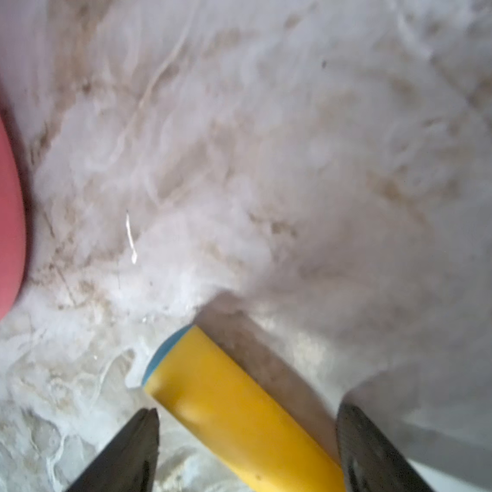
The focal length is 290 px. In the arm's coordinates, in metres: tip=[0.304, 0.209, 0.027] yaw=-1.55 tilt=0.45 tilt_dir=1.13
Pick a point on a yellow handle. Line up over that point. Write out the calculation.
Yellow handle: pixel (196, 381)
Spot straight below the gripper: (251, 422)
Error right in the image: about -0.017 m
Error up in the image: about 0.014 m
Image right, in the arm's axes = (cos(yaw), sin(yaw)) = (cos(-1.55), sin(-1.55)) = (0.021, -1.000)
Image up, in the arm's axes = (-sin(yaw), cos(yaw)) = (1.000, 0.021)
Move = error right * image right + error up * image up = -0.017 * (0.021, -1.000) + 0.014 * (1.000, 0.021) = (0.014, 0.017) m
Goal = tip + move = (0.304, 0.209) + (0.014, 0.017) = (0.318, 0.226) m
Distance to move = sqrt(0.014^2 + 0.017^2) = 0.022 m
Already lined up (within 0.02 m)? 0.022 >= 0.02, so no
